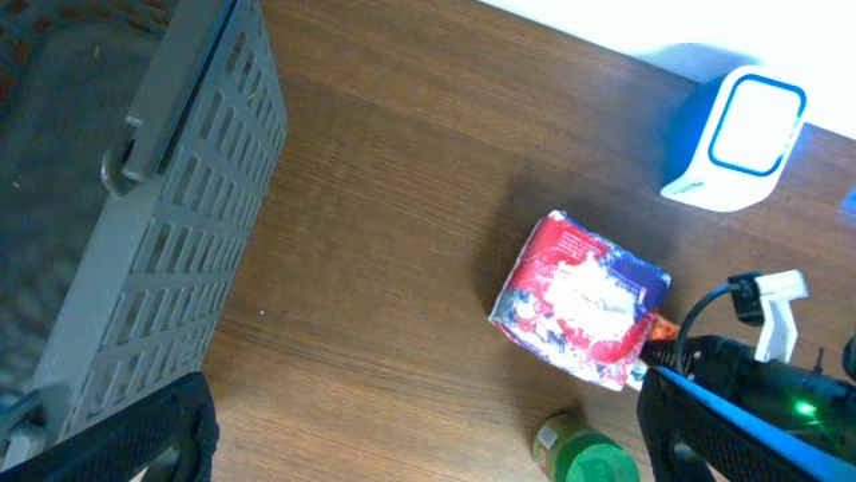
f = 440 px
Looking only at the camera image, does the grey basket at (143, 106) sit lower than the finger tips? no
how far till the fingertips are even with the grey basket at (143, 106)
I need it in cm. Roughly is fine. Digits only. 10
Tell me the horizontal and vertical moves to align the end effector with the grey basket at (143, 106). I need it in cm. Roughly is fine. 11 to the left, then 5 up
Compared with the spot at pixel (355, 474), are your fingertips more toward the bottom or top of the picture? top
